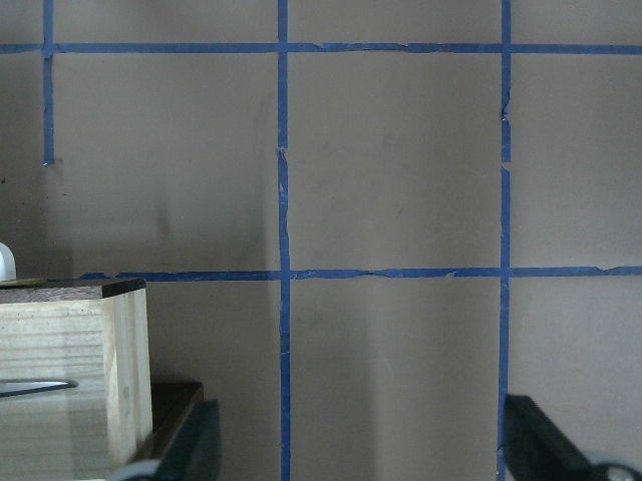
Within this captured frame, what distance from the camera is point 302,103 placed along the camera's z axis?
49.1 centimetres

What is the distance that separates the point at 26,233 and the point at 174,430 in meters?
0.266

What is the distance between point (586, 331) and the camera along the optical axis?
0.512 meters

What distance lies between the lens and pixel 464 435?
1.685 feet

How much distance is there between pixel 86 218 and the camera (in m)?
0.490

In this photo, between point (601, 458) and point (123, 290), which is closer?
point (123, 290)

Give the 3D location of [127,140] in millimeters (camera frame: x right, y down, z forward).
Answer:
(-204, -104, 487)

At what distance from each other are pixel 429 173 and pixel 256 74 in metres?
0.211

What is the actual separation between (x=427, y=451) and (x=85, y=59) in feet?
1.821

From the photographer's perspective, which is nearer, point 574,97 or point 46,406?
point 46,406

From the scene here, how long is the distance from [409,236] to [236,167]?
0.199 metres

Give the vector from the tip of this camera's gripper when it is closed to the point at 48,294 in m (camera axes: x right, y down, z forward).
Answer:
(-0.196, -0.022, 0.153)

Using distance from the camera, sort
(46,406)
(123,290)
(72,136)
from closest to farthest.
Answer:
1. (123,290)
2. (46,406)
3. (72,136)

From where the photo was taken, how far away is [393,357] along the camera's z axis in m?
0.507

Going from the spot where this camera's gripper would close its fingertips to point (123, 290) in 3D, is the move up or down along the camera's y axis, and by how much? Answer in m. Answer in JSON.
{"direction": "up", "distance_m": 0.023}

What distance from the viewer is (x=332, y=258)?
0.500 metres

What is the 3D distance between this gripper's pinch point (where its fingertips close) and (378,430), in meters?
0.384

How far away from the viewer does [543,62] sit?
1.630ft

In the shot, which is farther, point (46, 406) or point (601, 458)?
point (601, 458)

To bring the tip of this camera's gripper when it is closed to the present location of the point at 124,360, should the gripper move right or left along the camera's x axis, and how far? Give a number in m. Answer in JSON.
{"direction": "left", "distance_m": 0.152}

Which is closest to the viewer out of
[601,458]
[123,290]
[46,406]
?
[123,290]

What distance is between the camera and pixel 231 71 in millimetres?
487

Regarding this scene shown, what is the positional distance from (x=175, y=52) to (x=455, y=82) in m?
0.296

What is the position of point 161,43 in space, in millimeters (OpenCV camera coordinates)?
(-168, -205, 483)

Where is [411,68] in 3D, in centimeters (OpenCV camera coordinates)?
(9.4, -18.2, 49.3)

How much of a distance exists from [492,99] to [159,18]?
35.8 cm

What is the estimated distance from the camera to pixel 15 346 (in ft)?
1.226
